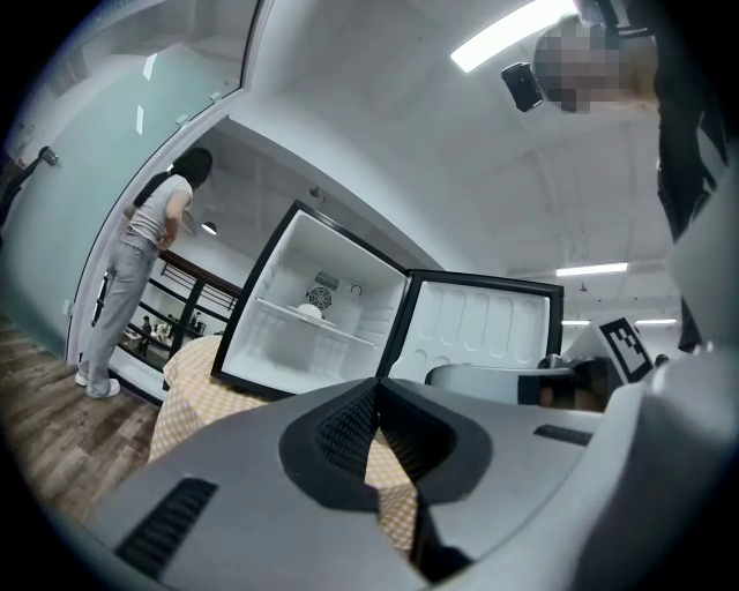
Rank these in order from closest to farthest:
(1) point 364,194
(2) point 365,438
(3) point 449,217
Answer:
(2) point 365,438 → (1) point 364,194 → (3) point 449,217

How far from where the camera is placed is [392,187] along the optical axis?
1825 mm

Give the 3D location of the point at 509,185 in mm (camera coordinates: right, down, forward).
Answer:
(2104, -1702, 2009)

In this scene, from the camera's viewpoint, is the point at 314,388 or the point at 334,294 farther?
the point at 334,294

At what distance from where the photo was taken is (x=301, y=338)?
57.8cm

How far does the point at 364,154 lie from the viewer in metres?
1.635

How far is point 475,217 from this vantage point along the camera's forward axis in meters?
2.703

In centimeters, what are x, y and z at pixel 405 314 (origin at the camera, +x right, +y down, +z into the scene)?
(9.3, 5.3, 48.4)

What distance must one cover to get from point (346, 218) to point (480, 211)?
243.0 cm

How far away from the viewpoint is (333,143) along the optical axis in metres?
1.424

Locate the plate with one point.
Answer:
(310, 309)

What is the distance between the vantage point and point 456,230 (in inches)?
100.53

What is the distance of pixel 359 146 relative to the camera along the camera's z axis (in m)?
1.607

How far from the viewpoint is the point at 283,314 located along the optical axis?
1.810 ft

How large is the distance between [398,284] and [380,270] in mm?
75

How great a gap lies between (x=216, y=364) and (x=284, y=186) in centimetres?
341.3

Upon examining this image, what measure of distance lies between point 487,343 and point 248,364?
0.597 m
